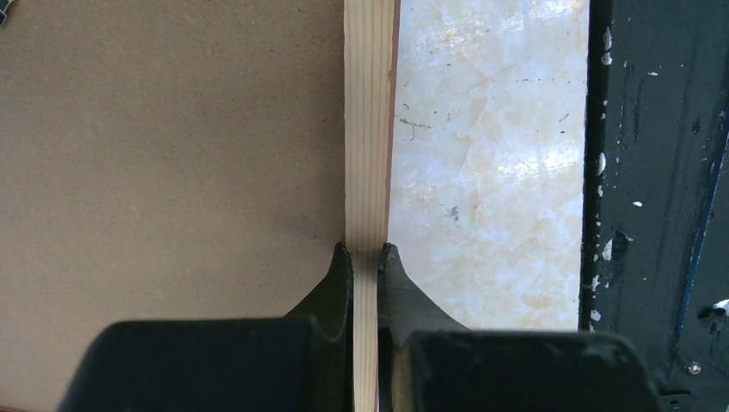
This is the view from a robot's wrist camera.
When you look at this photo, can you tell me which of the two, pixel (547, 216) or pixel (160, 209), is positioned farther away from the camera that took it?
Pixel (547, 216), by depth.
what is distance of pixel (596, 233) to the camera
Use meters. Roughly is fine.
Somewhere near 0.24 meters.
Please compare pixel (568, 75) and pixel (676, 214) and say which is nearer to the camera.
The closer one is pixel (568, 75).
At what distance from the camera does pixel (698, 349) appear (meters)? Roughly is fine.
About 0.28 meters.
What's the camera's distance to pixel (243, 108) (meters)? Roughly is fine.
0.17 meters, roughly.
